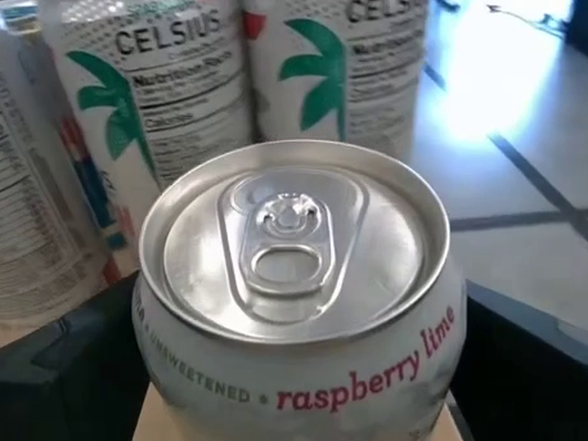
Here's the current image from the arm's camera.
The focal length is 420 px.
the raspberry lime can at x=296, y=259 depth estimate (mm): 74
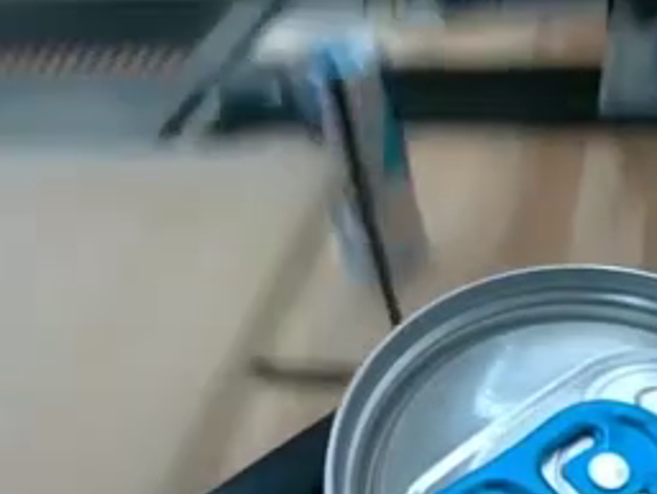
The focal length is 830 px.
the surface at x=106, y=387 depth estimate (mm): 271
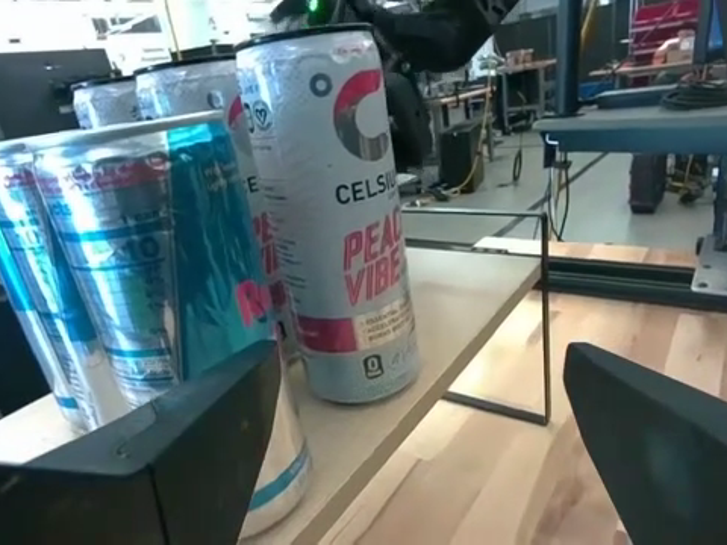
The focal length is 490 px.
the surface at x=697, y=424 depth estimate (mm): 66
